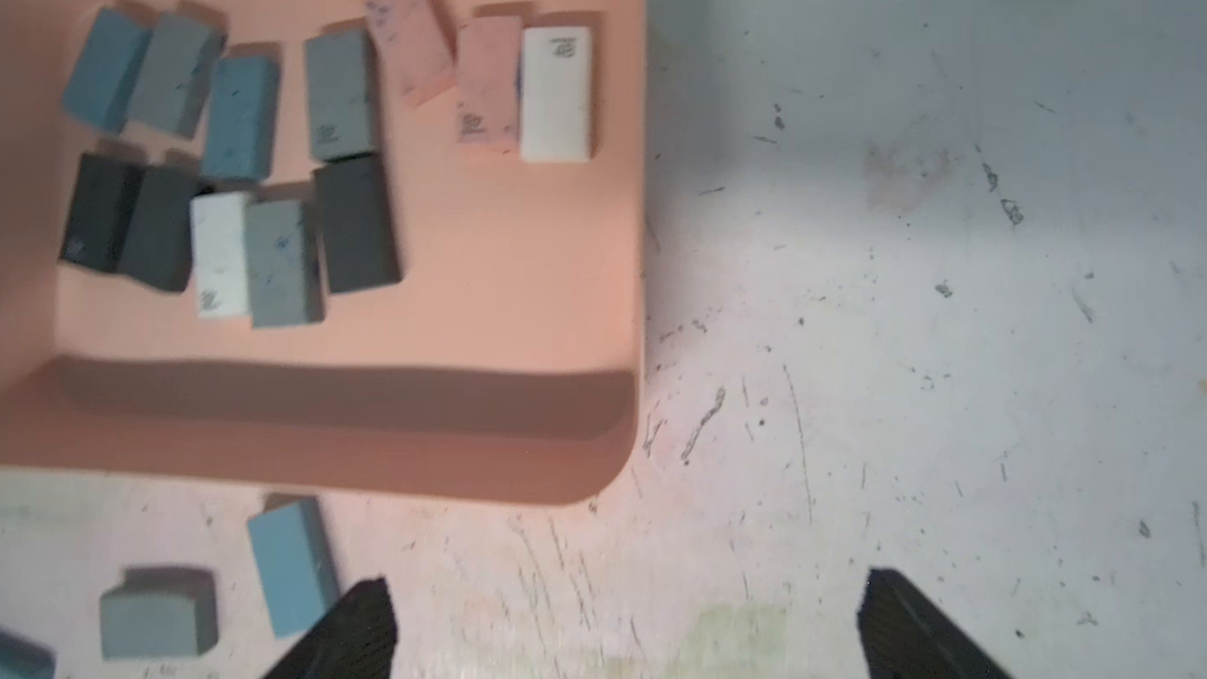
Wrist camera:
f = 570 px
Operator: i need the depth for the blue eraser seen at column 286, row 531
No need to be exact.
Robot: 22cm
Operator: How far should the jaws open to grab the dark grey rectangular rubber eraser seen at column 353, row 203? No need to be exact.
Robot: 3cm
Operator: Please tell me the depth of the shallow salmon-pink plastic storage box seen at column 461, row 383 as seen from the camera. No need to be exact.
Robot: 22cm
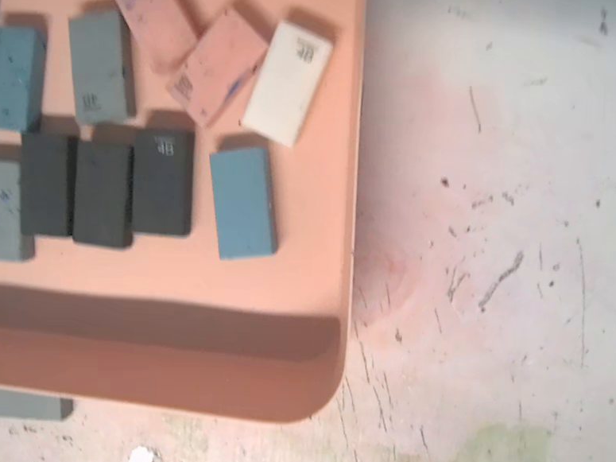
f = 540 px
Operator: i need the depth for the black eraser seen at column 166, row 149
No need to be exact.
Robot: 24cm
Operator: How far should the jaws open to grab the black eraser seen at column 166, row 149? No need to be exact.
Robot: 3cm
